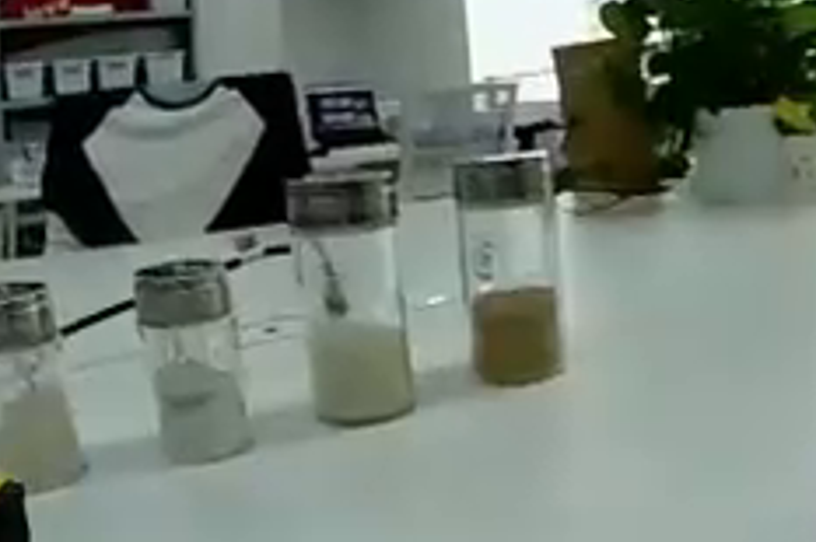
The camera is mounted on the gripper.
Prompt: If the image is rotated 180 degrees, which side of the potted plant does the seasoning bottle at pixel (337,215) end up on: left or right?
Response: right

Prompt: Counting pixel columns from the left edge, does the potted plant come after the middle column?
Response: yes

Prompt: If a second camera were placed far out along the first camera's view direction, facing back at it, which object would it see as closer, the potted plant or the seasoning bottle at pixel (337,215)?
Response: the potted plant

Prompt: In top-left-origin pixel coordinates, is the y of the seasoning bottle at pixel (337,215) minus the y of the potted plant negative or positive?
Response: positive

